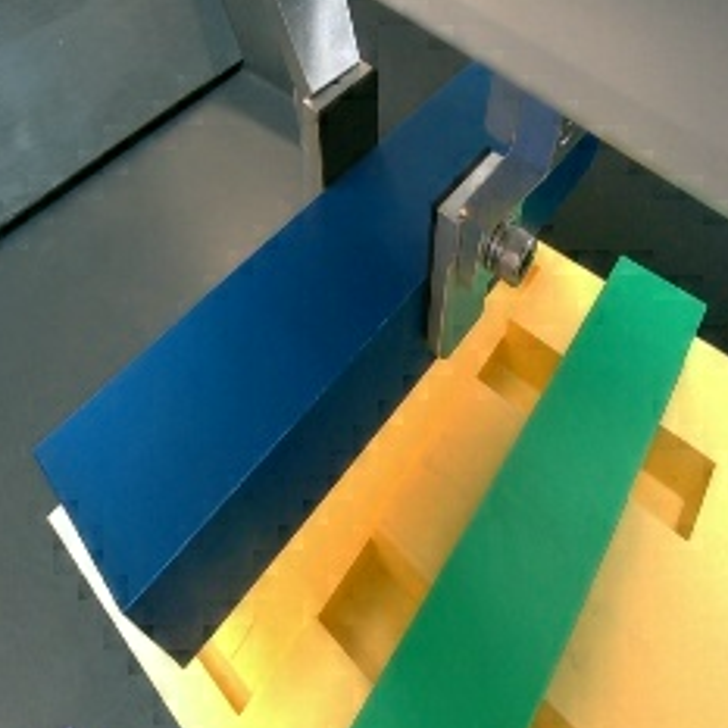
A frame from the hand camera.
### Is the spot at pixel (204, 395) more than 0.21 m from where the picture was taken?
No.

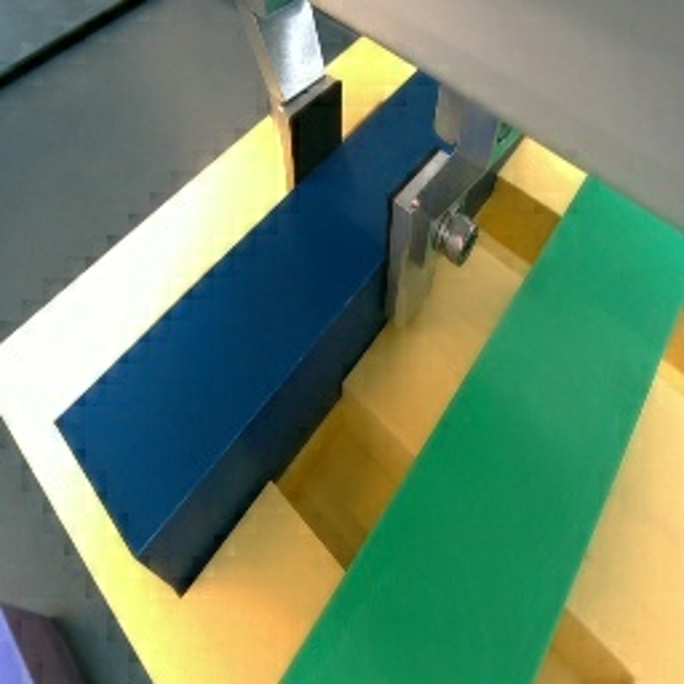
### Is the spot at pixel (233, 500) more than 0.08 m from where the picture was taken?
Yes.

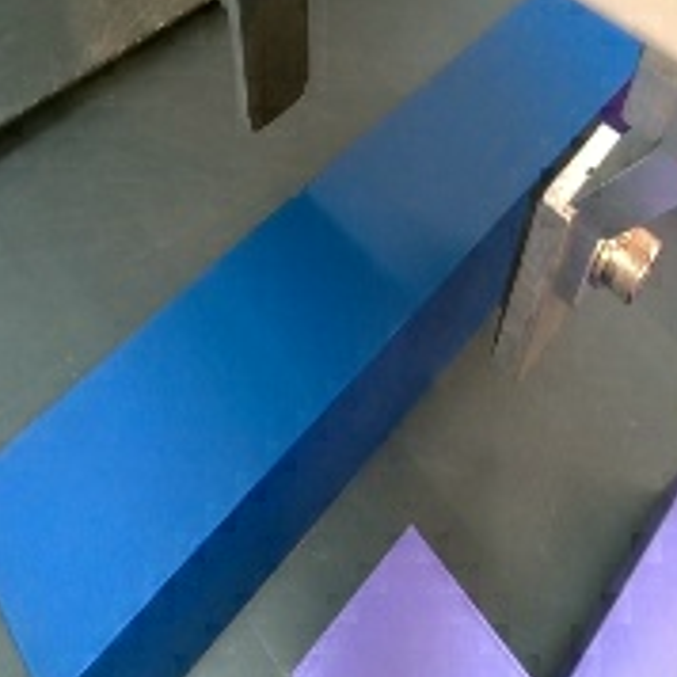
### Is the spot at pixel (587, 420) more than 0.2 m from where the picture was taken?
No.

